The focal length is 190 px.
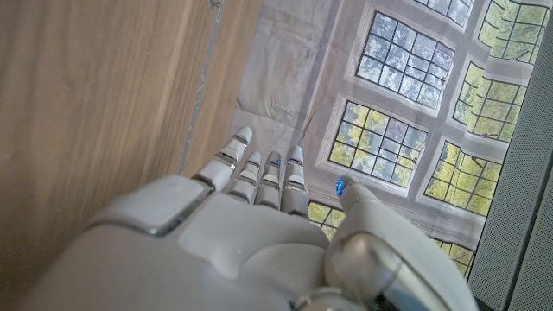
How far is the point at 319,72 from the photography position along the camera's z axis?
524 millimetres

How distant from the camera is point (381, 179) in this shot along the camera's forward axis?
1.852ft

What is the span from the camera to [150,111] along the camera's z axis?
17.3 centimetres

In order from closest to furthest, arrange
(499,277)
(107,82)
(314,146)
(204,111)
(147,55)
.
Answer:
(107,82) < (147,55) < (204,111) < (314,146) < (499,277)

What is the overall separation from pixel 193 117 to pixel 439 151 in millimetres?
684

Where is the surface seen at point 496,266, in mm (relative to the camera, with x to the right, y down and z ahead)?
(1200, 534, 1065)

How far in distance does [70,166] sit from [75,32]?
0.068m

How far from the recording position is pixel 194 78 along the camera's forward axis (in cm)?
24.2

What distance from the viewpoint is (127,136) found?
0.502 feet

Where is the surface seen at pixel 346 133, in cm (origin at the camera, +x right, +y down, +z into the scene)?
(18.8, -7.5, 54.0)

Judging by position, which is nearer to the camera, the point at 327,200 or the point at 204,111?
the point at 204,111

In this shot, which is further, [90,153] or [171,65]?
[171,65]

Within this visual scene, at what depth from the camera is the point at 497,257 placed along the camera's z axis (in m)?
1.070

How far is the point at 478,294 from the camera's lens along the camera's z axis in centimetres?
110.0

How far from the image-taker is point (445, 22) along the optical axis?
545mm

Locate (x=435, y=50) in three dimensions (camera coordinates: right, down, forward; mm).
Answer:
(446, -296, 549)

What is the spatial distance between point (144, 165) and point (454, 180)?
83.4 cm

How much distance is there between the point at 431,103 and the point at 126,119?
0.712m

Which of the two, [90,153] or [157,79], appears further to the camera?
[157,79]

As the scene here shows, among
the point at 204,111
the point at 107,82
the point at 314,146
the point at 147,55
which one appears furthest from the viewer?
the point at 314,146

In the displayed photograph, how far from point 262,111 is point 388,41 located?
39.2 cm

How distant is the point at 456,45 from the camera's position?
0.558 metres

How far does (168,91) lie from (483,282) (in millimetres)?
1708
